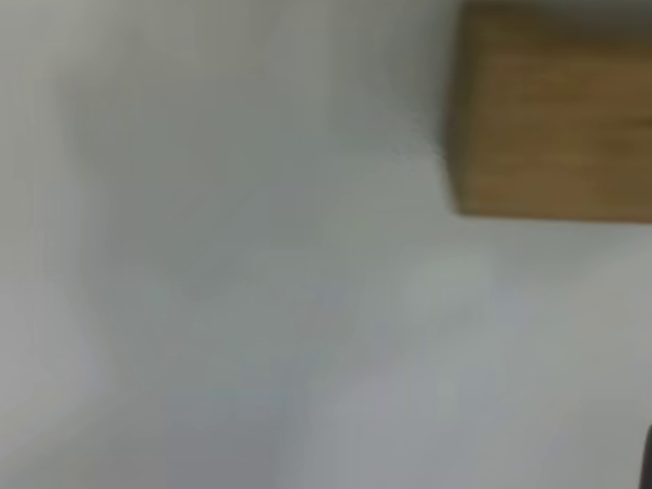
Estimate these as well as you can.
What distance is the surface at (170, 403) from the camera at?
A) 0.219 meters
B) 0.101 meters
A

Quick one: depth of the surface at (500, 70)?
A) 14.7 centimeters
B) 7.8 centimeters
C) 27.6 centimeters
A

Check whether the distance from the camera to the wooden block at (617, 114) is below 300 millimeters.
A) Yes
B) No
A

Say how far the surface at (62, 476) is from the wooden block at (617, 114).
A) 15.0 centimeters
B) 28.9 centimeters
A

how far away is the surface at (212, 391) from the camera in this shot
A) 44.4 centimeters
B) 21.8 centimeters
B

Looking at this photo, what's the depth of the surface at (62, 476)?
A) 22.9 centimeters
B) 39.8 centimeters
A

